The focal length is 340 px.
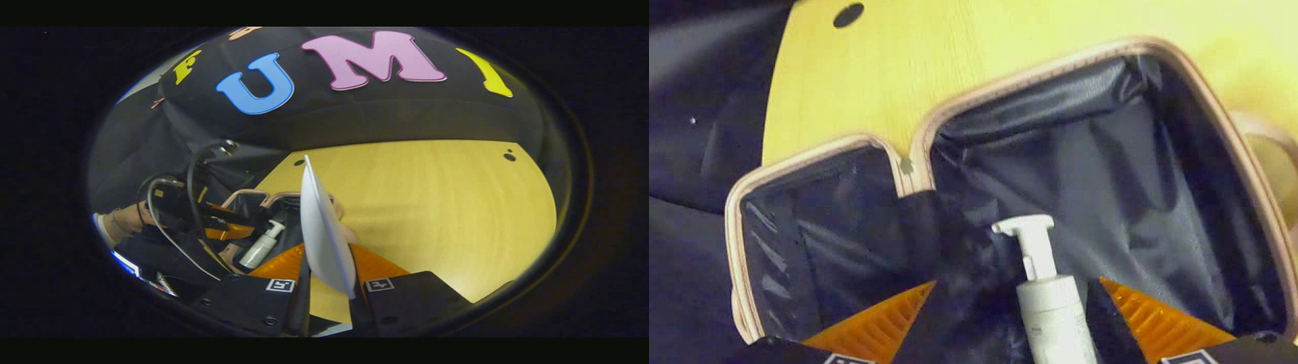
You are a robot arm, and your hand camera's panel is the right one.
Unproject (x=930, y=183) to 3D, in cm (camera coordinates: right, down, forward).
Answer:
(-3.1, 0.2, 24.3)

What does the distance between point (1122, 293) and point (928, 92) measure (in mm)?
282

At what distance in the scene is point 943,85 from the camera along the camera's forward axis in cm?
32.9

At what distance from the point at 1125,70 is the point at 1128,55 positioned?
1.4 centimetres

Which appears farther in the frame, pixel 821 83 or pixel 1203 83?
pixel 821 83

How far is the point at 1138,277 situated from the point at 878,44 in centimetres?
40.1

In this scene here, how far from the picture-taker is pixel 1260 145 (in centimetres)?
20.5

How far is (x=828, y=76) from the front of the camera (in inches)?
15.72

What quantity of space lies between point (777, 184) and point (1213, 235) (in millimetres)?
391

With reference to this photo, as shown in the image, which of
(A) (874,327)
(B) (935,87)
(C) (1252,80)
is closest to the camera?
(A) (874,327)

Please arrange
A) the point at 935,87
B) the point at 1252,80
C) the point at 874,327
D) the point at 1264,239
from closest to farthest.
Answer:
1. the point at 874,327
2. the point at 1264,239
3. the point at 1252,80
4. the point at 935,87

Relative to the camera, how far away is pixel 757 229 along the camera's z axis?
1.000 ft

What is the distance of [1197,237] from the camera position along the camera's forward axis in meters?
0.207

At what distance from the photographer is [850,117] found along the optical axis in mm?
365

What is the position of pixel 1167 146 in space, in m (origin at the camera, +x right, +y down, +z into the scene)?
(0.150, -0.028, 0.231)

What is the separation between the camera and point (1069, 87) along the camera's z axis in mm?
240

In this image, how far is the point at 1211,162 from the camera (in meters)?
0.191

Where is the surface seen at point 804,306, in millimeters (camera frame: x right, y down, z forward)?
(-171, 144, 283)

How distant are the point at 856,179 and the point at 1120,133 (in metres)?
0.221

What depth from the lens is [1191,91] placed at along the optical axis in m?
0.189

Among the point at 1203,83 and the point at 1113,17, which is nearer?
the point at 1203,83

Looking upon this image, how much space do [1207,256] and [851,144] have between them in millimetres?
292

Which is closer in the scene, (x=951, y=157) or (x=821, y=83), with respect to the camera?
(x=951, y=157)
